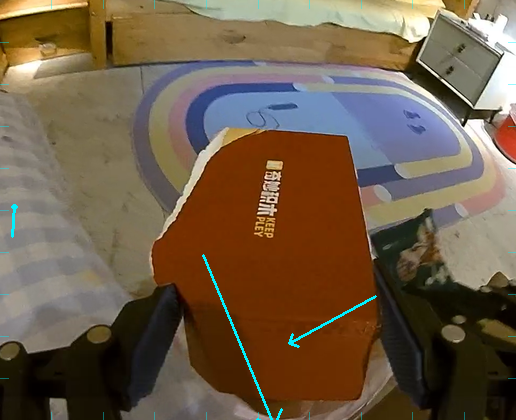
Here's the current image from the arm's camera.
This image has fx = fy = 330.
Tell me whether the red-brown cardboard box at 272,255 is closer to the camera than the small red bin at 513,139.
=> yes
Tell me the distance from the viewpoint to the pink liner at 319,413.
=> 26.7 centimetres
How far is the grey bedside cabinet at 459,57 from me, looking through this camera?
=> 123.9 centimetres
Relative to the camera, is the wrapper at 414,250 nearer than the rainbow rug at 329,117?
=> yes
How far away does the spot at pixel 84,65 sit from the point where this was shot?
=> 105.9 centimetres
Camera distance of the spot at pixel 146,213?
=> 71.3 centimetres
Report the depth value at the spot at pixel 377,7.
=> 124.7 centimetres
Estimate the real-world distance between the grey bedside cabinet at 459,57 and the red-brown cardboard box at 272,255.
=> 165.1 centimetres
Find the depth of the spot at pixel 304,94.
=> 116.8 centimetres
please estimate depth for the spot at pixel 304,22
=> 116.5 centimetres
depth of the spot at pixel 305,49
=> 128.4 centimetres
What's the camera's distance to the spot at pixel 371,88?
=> 133.6 centimetres
